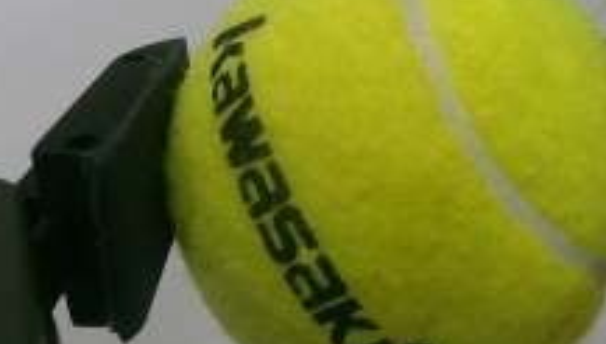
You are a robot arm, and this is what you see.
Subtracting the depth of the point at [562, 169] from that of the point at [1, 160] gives 17.6 cm.
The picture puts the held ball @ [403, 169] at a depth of 7.1 cm.
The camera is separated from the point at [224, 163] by 8.2 cm.
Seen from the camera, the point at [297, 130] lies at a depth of 7.5 cm.
